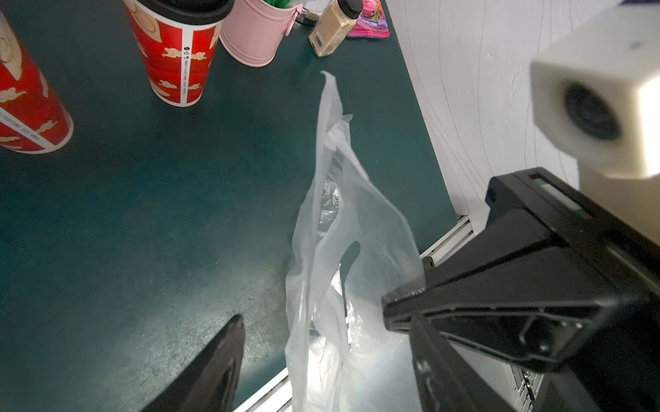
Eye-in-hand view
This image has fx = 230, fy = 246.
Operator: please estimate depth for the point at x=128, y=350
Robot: 24.8 cm
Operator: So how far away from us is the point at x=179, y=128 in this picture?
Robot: 30.3 cm
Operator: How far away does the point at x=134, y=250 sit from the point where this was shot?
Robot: 26.2 cm
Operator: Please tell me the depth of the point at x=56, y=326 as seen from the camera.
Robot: 22.5 cm
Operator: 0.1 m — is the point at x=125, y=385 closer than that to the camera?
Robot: Nope
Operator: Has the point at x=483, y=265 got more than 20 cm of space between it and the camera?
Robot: Nope
